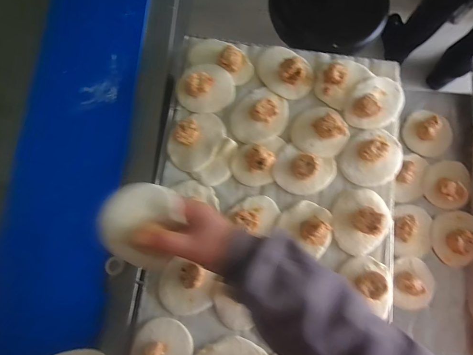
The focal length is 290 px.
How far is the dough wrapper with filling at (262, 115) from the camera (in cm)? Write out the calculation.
Edge pixels: (229, 116), (289, 116)
Physical size ≈ 10.3 cm
Size in pixels = 289 − 229 = 60 px
Depth = focal length × physical size ÷ size in pixels = 290 × 10.3 ÷ 60 = 49.8 cm
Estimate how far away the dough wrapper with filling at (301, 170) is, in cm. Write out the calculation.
Edge pixels: (274, 163), (332, 182)
Physical size ≈ 10.0 cm
Size in pixels = √((332 − 274)² + (182 − 163)²) = 61 px
Depth = focal length × physical size ÷ size in pixels = 290 × 10.0 ÷ 61 = 47.5 cm
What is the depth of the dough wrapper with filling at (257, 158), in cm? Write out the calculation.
Edge pixels: (232, 176), (284, 141)
Physical size ≈ 10.4 cm
Size in pixels = √((284 − 232)² + (176 − 141)²) = 63 px
Depth = focal length × physical size ÷ size in pixels = 290 × 10.4 ÷ 63 = 47.9 cm
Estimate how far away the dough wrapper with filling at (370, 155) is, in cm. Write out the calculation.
Edge pixels: (337, 158), (402, 158)
Physical size ≈ 10.9 cm
Size in pixels = 402 − 337 = 65 px
Depth = focal length × physical size ÷ size in pixels = 290 × 10.9 ÷ 65 = 48.6 cm
